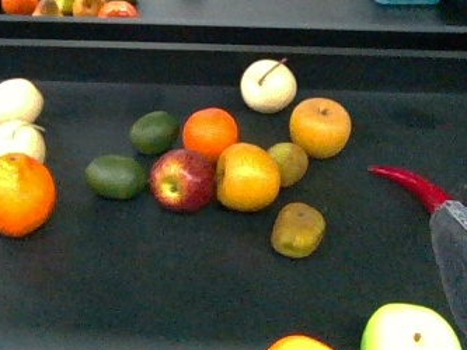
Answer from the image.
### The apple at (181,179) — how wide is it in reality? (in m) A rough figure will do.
0.08 m

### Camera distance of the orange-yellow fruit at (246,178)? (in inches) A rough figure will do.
27 in

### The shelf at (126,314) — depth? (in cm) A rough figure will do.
58 cm

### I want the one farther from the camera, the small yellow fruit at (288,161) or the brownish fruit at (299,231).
the small yellow fruit

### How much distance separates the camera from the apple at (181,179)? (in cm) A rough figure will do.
69 cm

